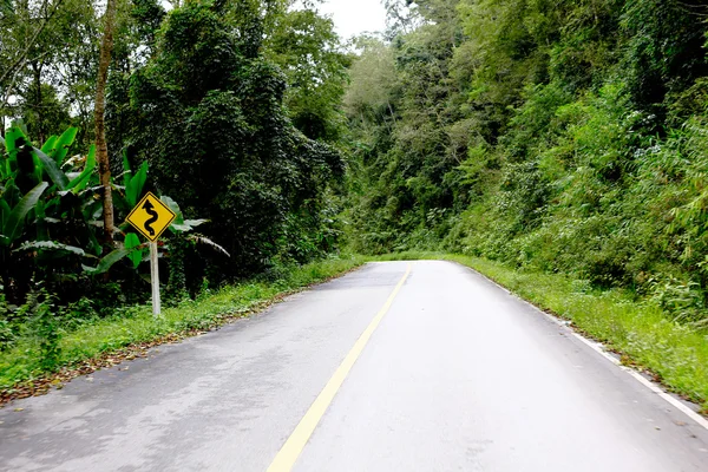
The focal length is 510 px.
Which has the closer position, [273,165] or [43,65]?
[273,165]

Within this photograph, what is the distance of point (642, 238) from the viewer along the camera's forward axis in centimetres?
1019

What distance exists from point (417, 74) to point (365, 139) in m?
13.2

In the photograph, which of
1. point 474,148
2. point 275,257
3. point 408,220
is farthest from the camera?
point 408,220

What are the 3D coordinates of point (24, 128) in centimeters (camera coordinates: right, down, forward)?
(-774, -253, 1195)

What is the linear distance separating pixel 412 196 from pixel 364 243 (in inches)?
304

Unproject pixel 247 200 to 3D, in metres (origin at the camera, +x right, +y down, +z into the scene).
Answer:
(-2.98, -1.00, 14.20)

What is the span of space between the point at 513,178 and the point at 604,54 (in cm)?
737

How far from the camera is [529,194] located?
73.2 feet

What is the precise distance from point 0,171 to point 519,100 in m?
28.9

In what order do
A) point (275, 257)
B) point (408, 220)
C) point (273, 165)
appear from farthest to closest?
point (408, 220) > point (275, 257) > point (273, 165)

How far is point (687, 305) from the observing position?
26.9 feet

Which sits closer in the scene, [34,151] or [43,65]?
[34,151]

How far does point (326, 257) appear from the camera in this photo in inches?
1075

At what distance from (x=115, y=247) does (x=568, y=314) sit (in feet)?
32.6

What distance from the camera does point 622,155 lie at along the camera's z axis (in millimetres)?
14164

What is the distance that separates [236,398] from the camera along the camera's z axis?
4.80m

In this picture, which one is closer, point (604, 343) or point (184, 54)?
point (604, 343)

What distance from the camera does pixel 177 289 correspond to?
14000mm

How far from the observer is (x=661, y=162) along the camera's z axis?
411 inches

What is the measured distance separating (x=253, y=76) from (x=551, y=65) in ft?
48.8

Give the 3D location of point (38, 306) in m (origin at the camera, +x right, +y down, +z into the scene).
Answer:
(-4.66, 1.04, 7.51)

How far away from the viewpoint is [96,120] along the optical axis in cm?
1066
